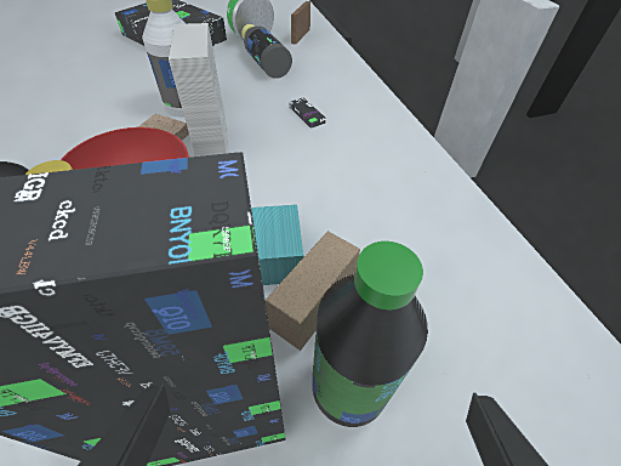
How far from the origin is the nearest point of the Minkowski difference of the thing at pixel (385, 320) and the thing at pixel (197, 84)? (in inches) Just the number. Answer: 10.8
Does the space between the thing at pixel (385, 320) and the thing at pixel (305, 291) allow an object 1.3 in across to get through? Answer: no
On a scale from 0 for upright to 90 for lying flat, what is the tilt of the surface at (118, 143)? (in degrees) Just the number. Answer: 11
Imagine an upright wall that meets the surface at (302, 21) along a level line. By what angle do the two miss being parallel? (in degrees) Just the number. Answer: 0
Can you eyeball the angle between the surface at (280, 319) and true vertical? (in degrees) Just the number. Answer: 0
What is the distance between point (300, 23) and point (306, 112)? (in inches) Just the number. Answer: 10.8
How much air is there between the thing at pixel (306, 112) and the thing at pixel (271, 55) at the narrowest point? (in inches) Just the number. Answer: 3.5
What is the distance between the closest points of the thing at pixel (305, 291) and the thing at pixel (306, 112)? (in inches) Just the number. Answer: 9.4
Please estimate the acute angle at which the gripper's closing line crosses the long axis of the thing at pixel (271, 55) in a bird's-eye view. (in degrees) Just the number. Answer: 61
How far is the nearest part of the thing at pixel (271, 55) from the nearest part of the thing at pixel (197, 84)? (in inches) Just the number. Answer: 5.7
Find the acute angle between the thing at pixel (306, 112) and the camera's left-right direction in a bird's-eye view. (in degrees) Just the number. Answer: 58
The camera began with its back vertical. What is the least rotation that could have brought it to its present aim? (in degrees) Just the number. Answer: 50
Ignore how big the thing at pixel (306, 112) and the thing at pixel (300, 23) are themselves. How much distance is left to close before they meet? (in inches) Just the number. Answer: 8.3
